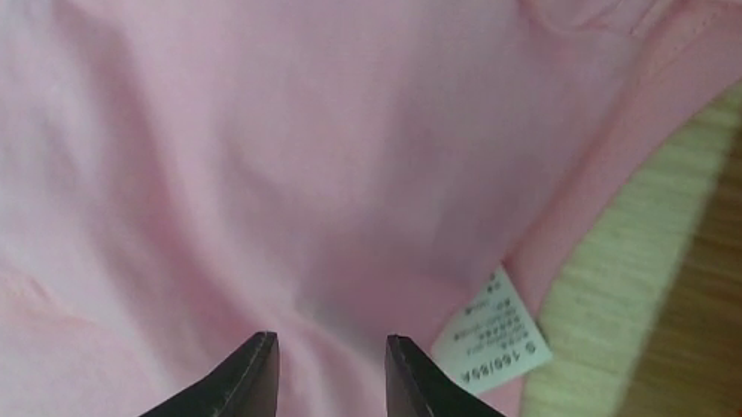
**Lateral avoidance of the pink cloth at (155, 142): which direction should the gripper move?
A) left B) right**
B

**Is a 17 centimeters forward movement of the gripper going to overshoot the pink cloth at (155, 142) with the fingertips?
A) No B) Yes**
B

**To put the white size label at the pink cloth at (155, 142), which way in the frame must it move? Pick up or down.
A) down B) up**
B

